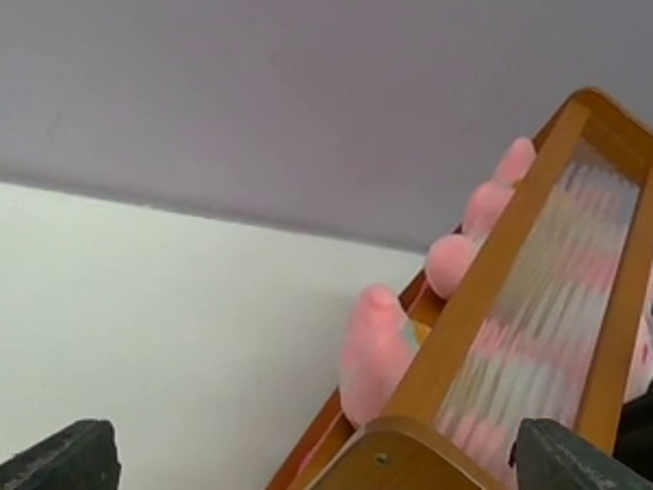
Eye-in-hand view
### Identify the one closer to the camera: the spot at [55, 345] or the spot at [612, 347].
The spot at [612, 347].

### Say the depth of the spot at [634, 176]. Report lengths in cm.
About 68.3 cm.

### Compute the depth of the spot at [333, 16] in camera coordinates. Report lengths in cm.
About 71.9 cm.

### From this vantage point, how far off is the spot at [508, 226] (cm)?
About 50.2 cm.

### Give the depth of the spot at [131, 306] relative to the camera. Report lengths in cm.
About 69.9 cm.

